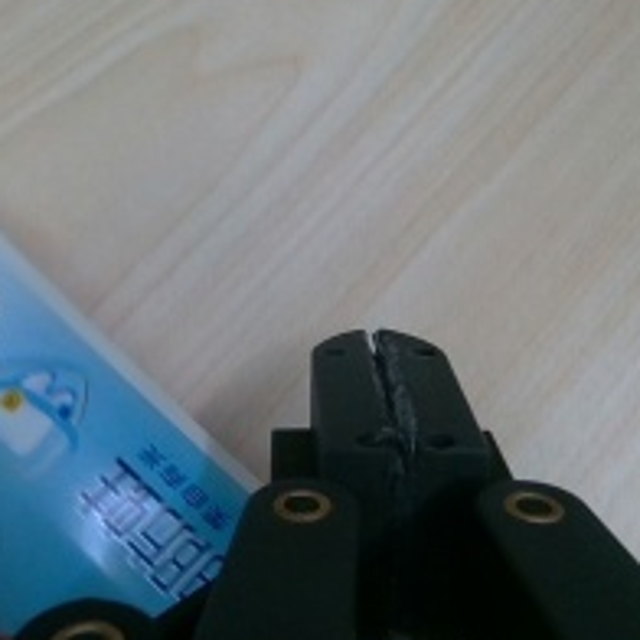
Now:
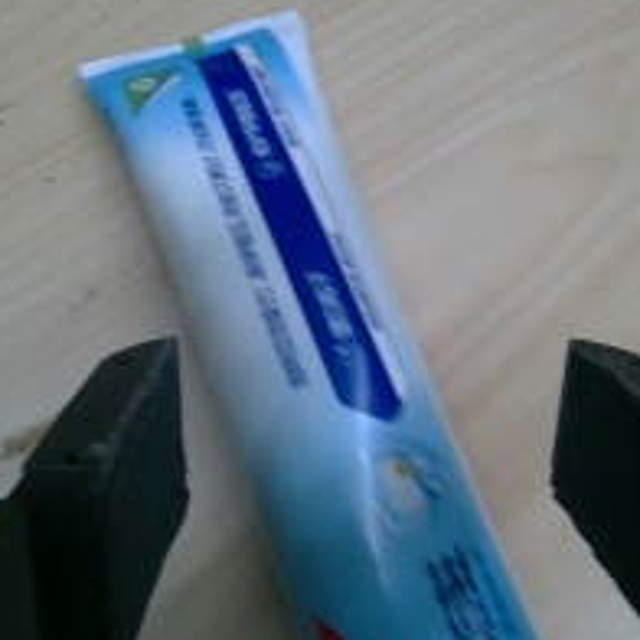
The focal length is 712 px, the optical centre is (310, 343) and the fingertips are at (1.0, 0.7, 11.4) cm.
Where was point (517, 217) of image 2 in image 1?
[181, 143]
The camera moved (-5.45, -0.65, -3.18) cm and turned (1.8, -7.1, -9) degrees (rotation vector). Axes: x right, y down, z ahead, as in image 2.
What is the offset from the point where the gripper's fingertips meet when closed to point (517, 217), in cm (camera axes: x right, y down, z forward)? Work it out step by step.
In image 1: (181, 143)
Lens distortion: small
With the camera's turn undone = (181, 143) rotated by (-1.8, 7.1, 9) degrees = (301, 159)
Parallax in x = 301 - 517 = -216 px
Pixels from centre = 301 - 310 = -9 px
Depth = (focal length × move right - pixels from centre × move ahead) / parallax = (712 × (-5.45) - (-9) × (-3.18)) / (-216) = (-3880.4 - 28.62) / (-216) = -3909.02 / (-216) = 18.1 cm
Right of the camera = (x - centre x) × depth / focal length = (517 - 310) × 18.1 / 712 = 5.3 cm
Down from the camera = (y - centre y) × depth / focal length = (217 - 343) × 18.1 / 712 = -3.2 cm
Offset = (right, down, depth) - fingertips = (5.3, -3.2, 18.1) - (1.0, 0.7, 11.4) = (4.3, -3.9, 6.7) cm
Between the fingers? no
